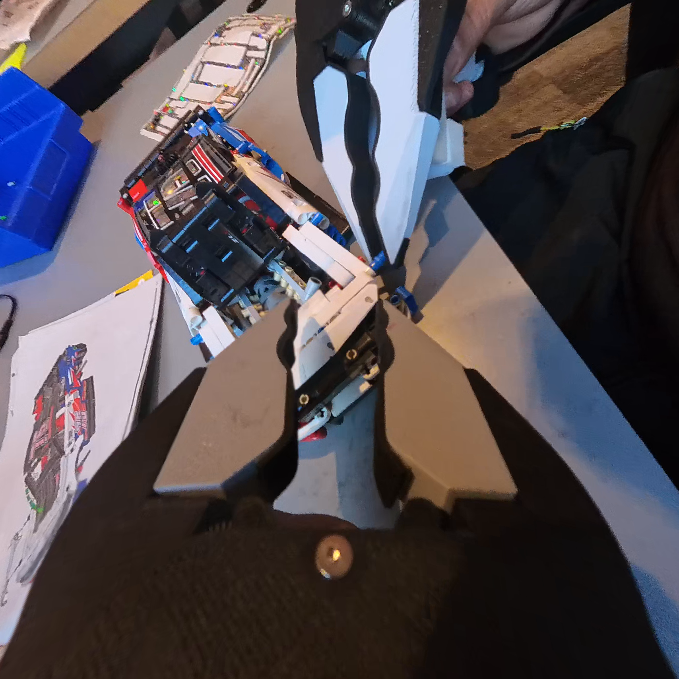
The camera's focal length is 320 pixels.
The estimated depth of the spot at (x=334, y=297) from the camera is 6.3 in.
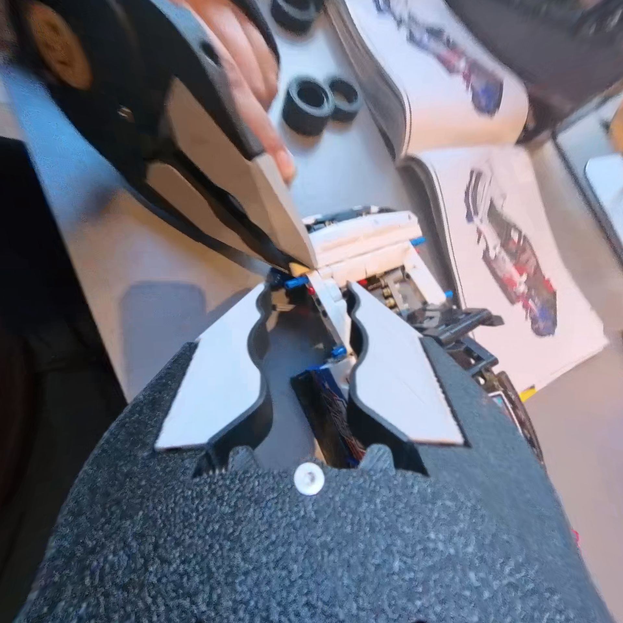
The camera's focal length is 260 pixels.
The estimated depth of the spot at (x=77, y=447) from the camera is 8.0 in.
